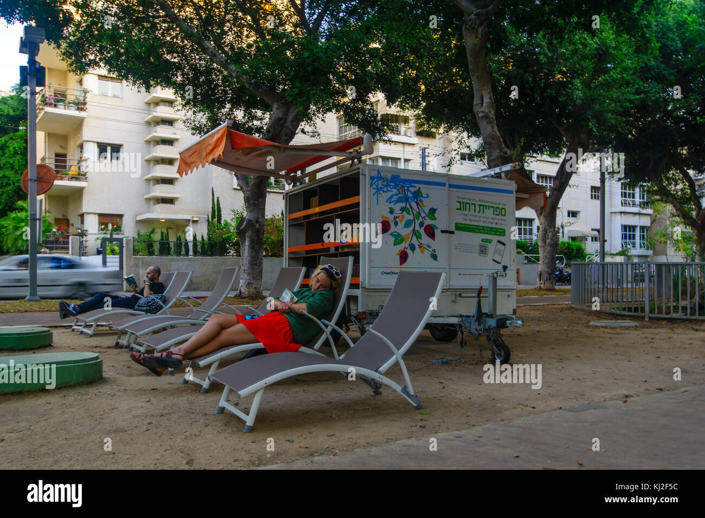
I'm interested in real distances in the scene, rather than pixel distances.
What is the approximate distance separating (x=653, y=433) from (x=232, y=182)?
3877 cm

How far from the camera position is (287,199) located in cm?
1032

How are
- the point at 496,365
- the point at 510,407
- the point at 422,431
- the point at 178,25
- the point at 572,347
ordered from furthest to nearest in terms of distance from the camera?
the point at 178,25 → the point at 572,347 → the point at 496,365 → the point at 510,407 → the point at 422,431

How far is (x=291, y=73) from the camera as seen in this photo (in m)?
13.6

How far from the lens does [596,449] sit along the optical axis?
3.79 meters

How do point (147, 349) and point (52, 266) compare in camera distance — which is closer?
point (147, 349)

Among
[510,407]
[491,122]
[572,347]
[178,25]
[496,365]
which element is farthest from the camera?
[178,25]

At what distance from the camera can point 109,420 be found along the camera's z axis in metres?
4.49

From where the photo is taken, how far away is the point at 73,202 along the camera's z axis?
39.4 meters

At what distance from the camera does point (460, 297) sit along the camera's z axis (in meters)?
8.25

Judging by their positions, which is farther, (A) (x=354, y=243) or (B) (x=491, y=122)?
(B) (x=491, y=122)

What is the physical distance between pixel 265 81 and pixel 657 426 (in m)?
12.3

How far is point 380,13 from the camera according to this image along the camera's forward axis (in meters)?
15.0

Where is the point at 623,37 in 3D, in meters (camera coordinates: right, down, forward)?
(8.87, -7.25, 18.59)

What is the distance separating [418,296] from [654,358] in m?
4.46

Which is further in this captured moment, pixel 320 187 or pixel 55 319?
pixel 55 319

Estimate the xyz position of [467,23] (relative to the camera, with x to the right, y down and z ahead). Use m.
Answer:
(2.26, -4.61, 11.15)

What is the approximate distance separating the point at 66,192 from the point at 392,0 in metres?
32.1

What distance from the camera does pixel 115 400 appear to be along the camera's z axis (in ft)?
16.8

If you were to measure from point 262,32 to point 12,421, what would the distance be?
14206 mm

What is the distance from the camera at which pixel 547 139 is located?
886 inches

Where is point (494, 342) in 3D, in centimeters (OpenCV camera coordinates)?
(181, 106, 728)

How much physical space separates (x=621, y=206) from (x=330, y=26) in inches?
1784
